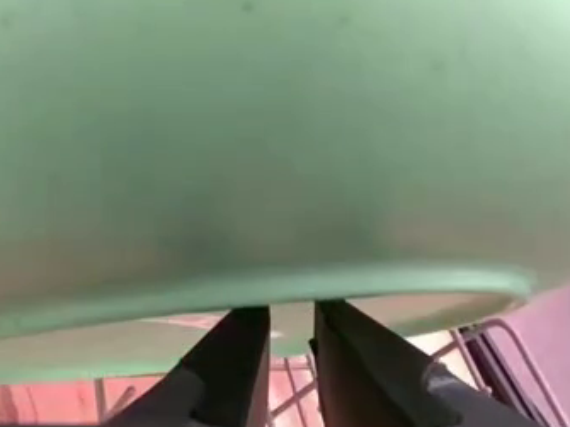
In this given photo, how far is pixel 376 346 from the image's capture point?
3.13 inches

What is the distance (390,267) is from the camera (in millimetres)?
90

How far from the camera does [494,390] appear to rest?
1.490ft

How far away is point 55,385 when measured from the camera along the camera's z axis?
309mm

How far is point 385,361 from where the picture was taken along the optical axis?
75mm

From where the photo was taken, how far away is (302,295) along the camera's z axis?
87mm

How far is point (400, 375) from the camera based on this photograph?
7.1cm

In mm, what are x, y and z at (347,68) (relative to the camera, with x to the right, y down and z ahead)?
(7, -17, 66)

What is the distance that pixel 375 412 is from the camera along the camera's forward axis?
7.0cm

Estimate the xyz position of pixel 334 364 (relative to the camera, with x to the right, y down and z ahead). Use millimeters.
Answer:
(8, 24, 88)

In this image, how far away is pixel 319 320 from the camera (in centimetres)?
9.7

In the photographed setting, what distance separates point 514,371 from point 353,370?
1.473ft

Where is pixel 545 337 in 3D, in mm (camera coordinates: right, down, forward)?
(840, 404, 1851)
